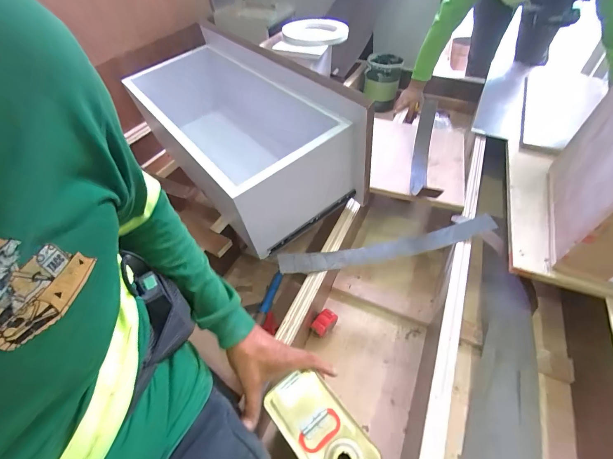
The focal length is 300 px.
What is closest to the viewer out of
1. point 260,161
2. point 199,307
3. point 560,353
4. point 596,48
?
point 199,307

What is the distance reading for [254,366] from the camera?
440 millimetres

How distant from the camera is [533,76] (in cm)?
151.7

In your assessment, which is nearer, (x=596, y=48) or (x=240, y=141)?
(x=240, y=141)

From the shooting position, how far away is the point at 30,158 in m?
0.168

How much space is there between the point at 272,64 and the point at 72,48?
63.0cm

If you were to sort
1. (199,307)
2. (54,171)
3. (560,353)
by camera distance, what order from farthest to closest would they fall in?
(560,353) → (199,307) → (54,171)

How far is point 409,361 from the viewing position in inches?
27.63

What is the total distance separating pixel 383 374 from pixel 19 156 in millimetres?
719

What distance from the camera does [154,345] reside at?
349 mm

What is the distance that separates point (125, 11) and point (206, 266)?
1.500 metres

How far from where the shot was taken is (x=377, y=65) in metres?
1.290

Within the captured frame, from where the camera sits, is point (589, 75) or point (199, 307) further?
point (589, 75)

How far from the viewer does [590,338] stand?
0.645 m

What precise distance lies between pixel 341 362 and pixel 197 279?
431 millimetres

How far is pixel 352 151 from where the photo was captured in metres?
0.691

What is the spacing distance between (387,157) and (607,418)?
2.855ft

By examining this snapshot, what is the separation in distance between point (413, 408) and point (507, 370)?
0.740 feet

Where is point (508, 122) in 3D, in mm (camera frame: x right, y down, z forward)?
(783, -414, 1164)

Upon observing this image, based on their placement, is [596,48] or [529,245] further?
[596,48]

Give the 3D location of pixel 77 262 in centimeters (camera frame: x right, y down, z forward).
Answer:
(-15.7, 2.3, 20.7)

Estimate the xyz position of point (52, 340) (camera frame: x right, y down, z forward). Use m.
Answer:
(-0.171, 0.075, 0.203)

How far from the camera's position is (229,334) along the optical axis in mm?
436
